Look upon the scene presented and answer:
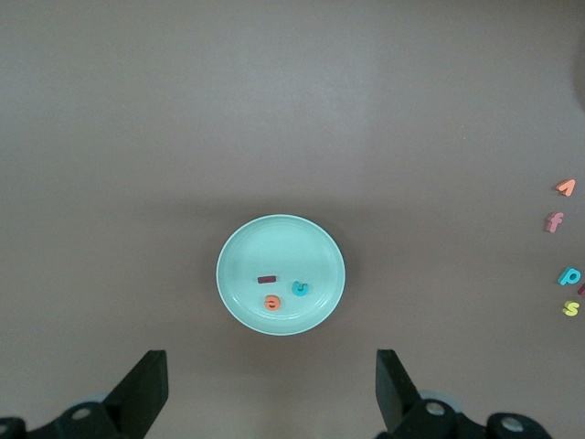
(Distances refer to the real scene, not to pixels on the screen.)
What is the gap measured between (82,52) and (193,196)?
0.815 ft

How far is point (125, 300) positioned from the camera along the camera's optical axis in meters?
0.576

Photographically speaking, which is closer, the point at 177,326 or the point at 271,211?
the point at 271,211

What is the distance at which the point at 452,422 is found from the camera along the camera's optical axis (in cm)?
9.9

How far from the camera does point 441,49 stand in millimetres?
497

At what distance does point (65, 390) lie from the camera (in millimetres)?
613

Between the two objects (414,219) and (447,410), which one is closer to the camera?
(447,410)

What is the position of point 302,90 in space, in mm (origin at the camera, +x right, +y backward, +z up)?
(10, -507, 191)

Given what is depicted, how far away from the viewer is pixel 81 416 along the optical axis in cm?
10.1

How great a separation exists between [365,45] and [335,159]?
16.3cm

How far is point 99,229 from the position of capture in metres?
0.549

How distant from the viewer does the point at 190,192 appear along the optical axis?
53.8 centimetres

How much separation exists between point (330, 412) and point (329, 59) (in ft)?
1.918

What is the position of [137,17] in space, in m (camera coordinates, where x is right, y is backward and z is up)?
(-0.217, -0.482, 0.283)

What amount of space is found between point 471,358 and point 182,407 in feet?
1.684

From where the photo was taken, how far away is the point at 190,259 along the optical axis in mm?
562

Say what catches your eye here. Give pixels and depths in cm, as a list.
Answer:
- green plate (265, 243): 55.2 cm

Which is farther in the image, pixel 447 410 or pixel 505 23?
pixel 505 23
